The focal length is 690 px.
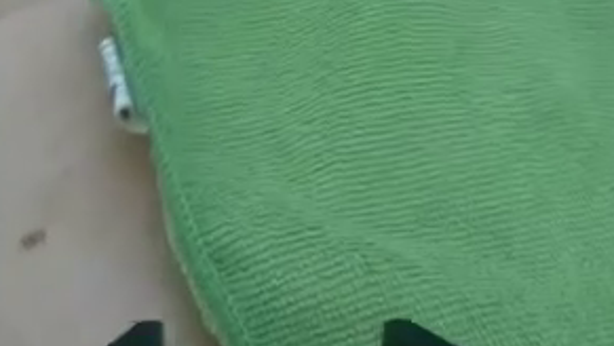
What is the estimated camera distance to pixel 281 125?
174 mm

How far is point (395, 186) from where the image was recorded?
0.174 meters

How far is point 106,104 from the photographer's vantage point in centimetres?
16.5

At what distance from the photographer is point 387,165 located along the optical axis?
177 millimetres

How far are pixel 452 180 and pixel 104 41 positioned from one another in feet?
0.307

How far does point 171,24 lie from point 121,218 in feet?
0.183

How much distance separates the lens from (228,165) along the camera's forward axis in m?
0.160

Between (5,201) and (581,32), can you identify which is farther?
(581,32)

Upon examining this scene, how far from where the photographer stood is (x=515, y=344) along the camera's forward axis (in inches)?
6.25

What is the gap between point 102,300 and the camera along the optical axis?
139 millimetres

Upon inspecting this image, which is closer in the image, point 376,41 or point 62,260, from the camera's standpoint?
point 62,260

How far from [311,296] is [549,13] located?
0.440ft

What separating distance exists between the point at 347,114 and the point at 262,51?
2.8cm

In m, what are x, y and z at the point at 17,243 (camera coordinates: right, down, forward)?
(-0.063, 0.015, 0.140)

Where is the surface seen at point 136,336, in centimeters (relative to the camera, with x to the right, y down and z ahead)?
(-2.5, 2.4, 9.5)

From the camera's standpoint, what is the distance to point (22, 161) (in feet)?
0.495

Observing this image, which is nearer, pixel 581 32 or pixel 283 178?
pixel 283 178

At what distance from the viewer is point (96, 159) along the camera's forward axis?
0.514 feet

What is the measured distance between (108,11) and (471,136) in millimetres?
100

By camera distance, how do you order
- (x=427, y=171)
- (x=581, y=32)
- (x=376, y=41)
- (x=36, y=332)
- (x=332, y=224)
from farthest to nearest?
(x=581, y=32) > (x=376, y=41) > (x=427, y=171) > (x=332, y=224) > (x=36, y=332)

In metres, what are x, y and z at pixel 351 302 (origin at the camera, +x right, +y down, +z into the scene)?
(0.009, 0.028, 0.147)

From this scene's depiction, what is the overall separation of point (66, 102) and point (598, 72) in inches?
6.14

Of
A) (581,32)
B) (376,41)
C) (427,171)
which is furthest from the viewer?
(581,32)
